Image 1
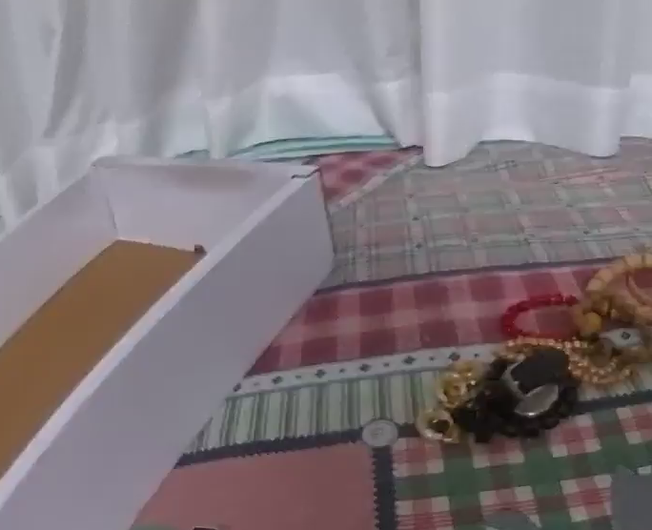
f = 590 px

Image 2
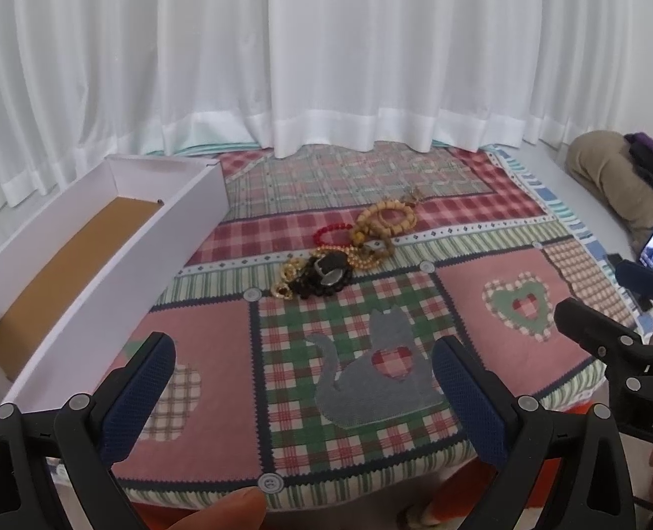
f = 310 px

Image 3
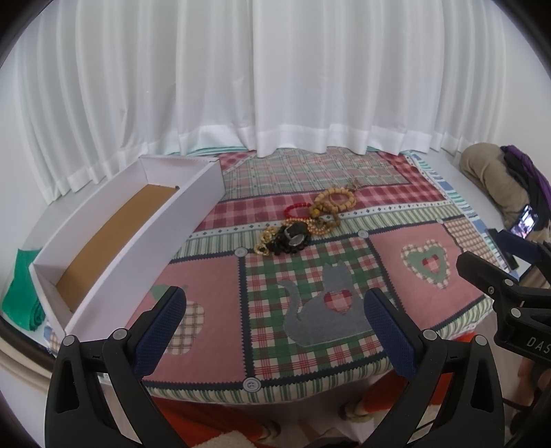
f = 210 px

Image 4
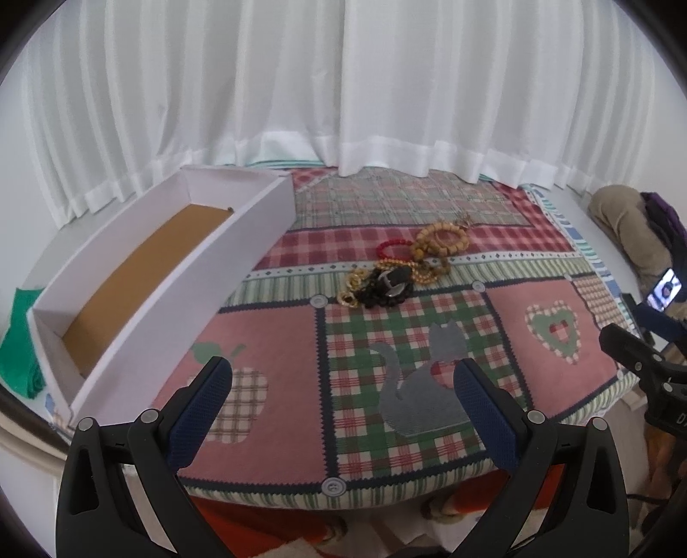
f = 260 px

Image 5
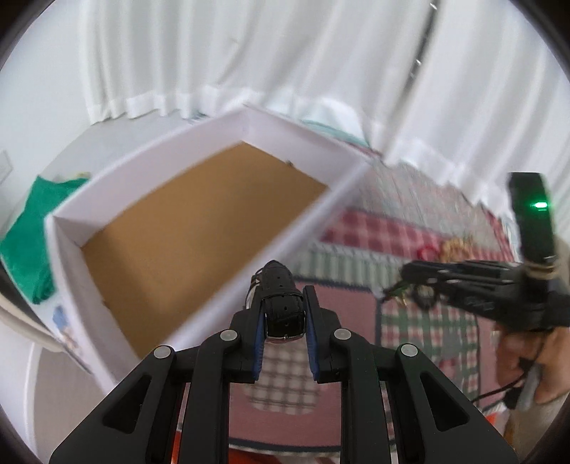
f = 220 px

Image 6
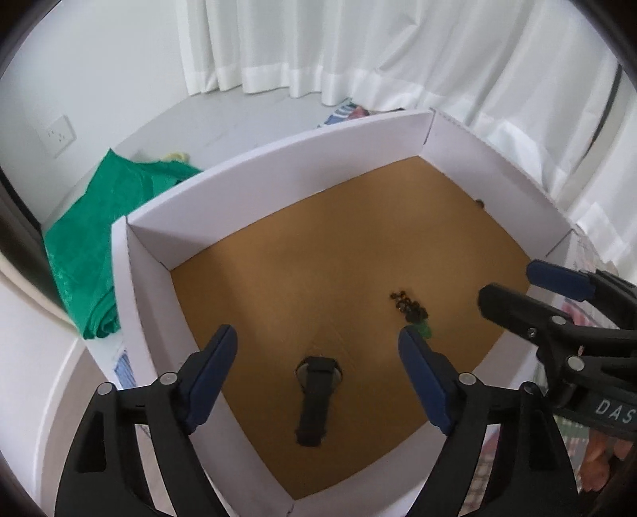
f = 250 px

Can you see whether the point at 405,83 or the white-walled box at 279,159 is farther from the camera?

The point at 405,83

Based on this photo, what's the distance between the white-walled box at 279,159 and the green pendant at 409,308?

8.1 inches

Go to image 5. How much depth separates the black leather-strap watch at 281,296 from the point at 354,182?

8.5 inches

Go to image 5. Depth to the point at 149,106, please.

23.4 inches

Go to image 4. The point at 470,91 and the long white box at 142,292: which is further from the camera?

The point at 470,91

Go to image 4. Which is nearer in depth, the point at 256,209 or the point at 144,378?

The point at 144,378

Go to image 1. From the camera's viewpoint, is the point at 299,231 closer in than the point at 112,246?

Yep

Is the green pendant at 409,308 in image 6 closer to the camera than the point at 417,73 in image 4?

Yep

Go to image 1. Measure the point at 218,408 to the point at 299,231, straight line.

6.0 inches

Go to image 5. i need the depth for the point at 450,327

10.9 inches

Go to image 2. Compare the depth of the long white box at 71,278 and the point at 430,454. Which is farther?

The long white box at 71,278

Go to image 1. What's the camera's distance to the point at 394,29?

25.8 inches

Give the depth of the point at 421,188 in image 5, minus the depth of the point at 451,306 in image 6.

10.3 inches

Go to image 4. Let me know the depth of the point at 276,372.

11.2 inches

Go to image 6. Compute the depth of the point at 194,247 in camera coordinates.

10.2 inches

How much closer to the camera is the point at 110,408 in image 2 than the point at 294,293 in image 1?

16.8 inches

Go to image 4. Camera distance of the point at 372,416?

9.8 inches

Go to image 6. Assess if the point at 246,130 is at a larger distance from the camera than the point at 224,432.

Yep

